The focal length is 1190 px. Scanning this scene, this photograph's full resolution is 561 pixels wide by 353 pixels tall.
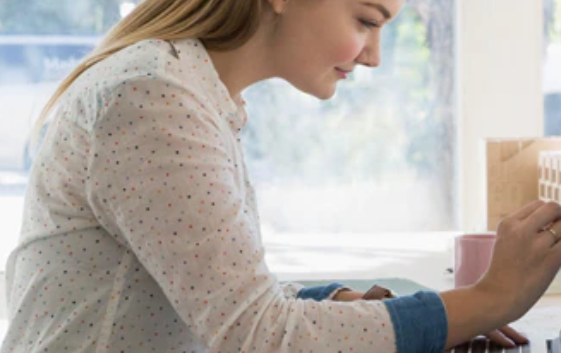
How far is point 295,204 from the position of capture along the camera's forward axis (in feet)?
9.45

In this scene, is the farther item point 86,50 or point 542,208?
point 86,50

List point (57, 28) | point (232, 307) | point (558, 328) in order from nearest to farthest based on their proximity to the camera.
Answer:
point (232, 307) → point (558, 328) → point (57, 28)

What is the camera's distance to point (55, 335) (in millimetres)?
1152

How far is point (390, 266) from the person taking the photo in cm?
275

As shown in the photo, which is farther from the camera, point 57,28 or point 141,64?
point 57,28

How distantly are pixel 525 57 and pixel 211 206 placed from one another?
1.94 meters

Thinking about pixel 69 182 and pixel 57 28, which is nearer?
pixel 69 182

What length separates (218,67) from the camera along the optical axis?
131 cm

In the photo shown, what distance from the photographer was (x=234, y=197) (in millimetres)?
1055

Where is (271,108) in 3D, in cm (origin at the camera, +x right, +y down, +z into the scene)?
(-2, -16, 285)

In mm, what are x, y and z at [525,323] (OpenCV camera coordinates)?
(279, 167, 1350)

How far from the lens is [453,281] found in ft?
5.70

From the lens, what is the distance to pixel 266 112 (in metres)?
2.85

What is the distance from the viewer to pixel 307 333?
3.33 ft

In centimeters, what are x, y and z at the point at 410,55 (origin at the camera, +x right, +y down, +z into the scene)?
(32, -29, 287)

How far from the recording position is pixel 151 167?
105 centimetres

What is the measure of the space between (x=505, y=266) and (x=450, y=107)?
180cm

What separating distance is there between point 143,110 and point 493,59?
1.88 metres

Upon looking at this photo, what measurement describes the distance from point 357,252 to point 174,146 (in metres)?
1.83

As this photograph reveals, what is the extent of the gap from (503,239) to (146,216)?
0.33 m

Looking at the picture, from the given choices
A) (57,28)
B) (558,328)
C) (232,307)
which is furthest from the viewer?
(57,28)

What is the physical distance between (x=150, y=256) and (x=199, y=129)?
0.40 ft
